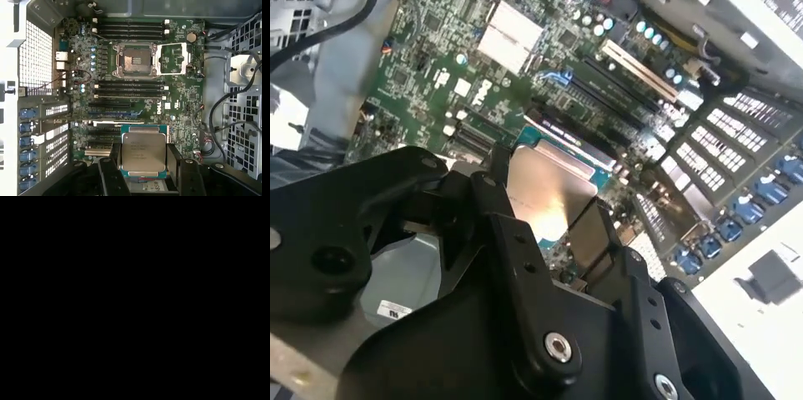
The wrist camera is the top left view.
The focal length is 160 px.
**Question:** In terms of distance to the camera, which is greater: the cpu at <143, 152> or pixel <172, 59>?
**Answer:** pixel <172, 59>

**Question:** Camera distance of pixel <247, 41>?
**Answer:** 11.8 in

**Question:** How far away from the viewer does pixel <144, 135> sit?
**Answer:** 6.2 in

**Question:** Estimate the distance from the camera to pixel <51, 52>.
**Answer:** 12.1 in

**Question:** What's the z-distance of pixel <132, 95> from the camera?
**Answer:** 13.6 in

**Question:** How far is it from the cpu at <143, 152> over to pixel <247, 41>?
**Answer:** 11.7 in

